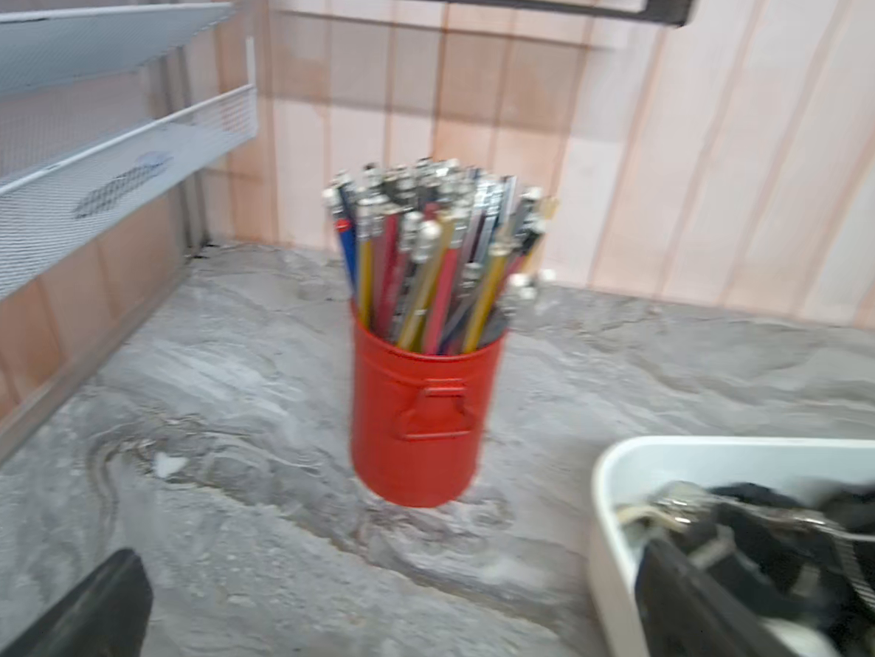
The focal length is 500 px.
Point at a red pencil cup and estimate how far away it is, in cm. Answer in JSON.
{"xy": [420, 396], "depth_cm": 25.7}
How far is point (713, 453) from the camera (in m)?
0.276
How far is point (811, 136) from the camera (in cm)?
46.4
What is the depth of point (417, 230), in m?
0.217
